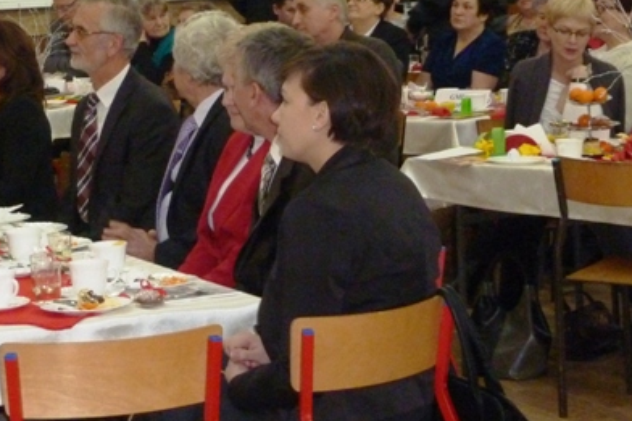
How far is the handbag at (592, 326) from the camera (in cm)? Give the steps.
Edges: (583, 291), (583, 361)
Real size ≈ 24.8 cm
Apparent size = 361 − 291 = 70 px
Focal length ≈ 1990 px
Distance from the camera = focal length × real size ÷ apparent size = 1990 × 24.8 ÷ 70 = 705.0 cm
